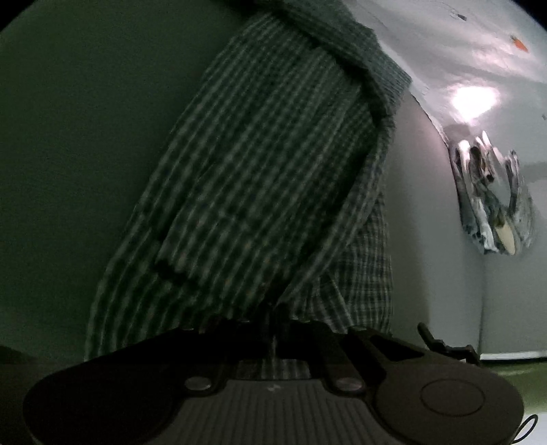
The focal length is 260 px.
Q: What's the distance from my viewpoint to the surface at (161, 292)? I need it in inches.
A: 5.7 inches
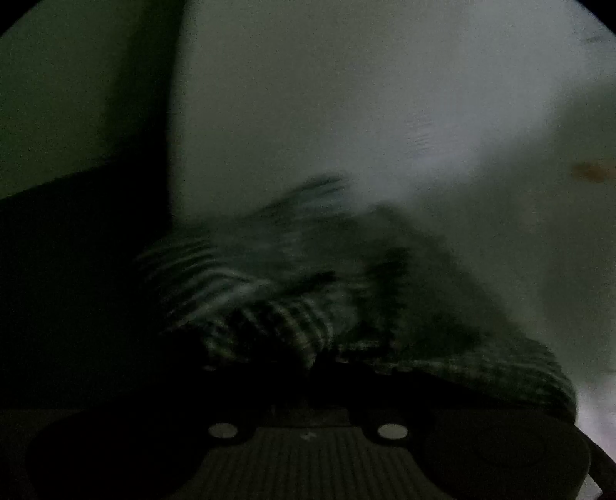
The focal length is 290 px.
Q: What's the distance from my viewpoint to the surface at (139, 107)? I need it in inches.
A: 9.3 inches
